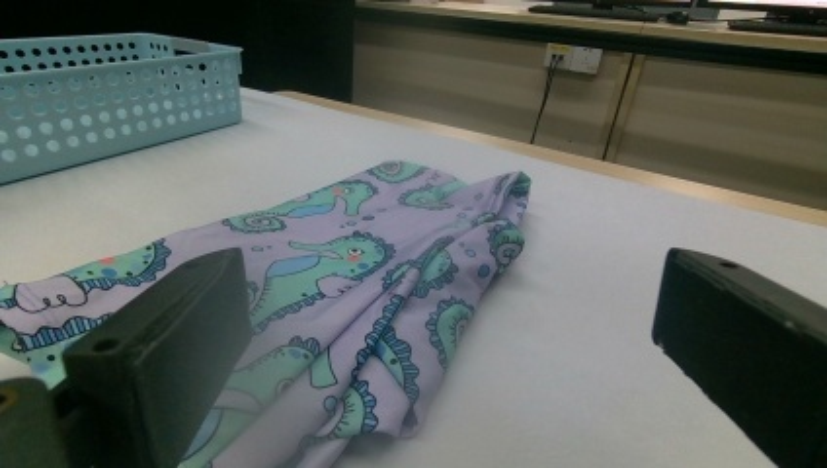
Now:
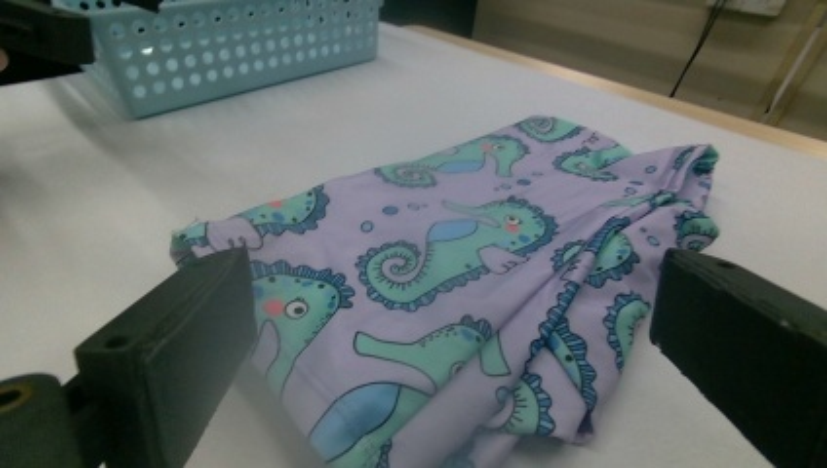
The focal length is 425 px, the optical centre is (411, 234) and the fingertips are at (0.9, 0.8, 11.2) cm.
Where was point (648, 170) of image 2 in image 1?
[477, 197]
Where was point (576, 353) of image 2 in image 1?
[401, 356]
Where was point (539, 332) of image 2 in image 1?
[365, 342]
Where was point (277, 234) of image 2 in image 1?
[106, 289]
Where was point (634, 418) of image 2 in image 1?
[458, 405]
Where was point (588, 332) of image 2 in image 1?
[412, 336]
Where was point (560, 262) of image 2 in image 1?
[390, 280]
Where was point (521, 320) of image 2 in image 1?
[351, 334]
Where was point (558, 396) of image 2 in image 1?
[383, 396]
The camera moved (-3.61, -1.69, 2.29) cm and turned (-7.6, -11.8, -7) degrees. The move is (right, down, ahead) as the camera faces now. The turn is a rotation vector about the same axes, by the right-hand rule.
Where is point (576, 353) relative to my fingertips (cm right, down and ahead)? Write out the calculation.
Same point in image 1: (401, 356)
Lens distortion: small
Without the rotation = (401, 356) rotated by (7.6, 11.8, 7) degrees = (477, 301)
Parallax in x = 477 - 576 = -99 px
Pixels from centre = 477 - 411 = 66 px
Depth = (focal length * move right - pixels from centre * move ahead) / parallax = (425 * (-3.61) - 66 * 2.29) / (-99) = (-1534.25 - 151.14) / (-99) = -1685.39 / (-99) = 17.0 cm
Right of the camera = (x - centre x) * depth / focal length = (576 - 411) * 17.0 / 425 = 6.6 cm
Down from the camera = (y - centre y) * depth / focal length = (353 - 234) * 17.0 / 425 = 4.8 cm
From the fingertips = (right, down, depth) - fingertips = (6.6, 4.8, 17.0) - (0.9, 0.8, 11.2) = (5.7, 4.0, 5.8) cm
Is that point where the fingertips would close? no
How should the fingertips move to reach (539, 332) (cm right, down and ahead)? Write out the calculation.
Same point in image 1: (365, 342)
Lens distortion: small
Without the rotation = (365, 342) rotated by (7.6, 11.8, 7) degrees = (444, 282)
Parallax in x = 444 - 539 = -95 px
Pixels from centre = 444 - 411 = 33 px
Depth = (focal length * move right - pixels from centre * move ahead) / parallax = (425 * (-3.61) - 33 * 2.29) / (-95) = (-1534.25 - 75.57) / (-95) = -1609.82 / (-95) = 16.9 cm
Right of the camera = (x - centre x) * depth / focal length = (539 - 411) * 16.9 / 425 = 5.1 cm
Down from the camera = (y - centre y) * depth / focal length = (332 - 234) * 16.9 / 425 = 3.9 cm
From the fingertips = (right, down, depth) - fingertips = (5.1, 3.9, 16.9) - (0.9, 0.8, 11.2) = (4.2, 3.1, 5.7) cm
Is that point where the fingertips would close? no
